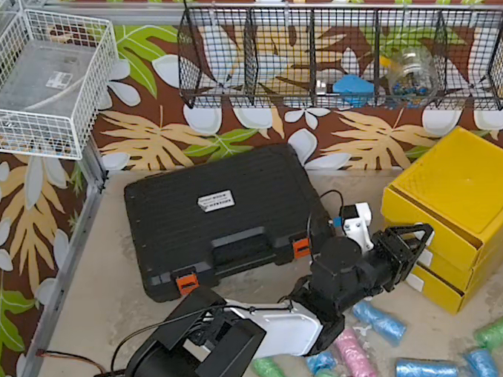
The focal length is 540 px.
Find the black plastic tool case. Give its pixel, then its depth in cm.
(196, 227), 105.7 cm
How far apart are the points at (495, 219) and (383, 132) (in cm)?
40.3
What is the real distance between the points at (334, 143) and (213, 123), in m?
0.269
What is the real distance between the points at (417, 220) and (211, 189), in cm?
45.2
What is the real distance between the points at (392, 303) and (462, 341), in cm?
14.3
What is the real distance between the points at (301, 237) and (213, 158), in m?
0.344
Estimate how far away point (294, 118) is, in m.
1.163
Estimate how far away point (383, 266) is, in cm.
81.5
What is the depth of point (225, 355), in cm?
53.4
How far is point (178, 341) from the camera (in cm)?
54.7
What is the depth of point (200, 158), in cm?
124.1
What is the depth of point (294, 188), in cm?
110.7
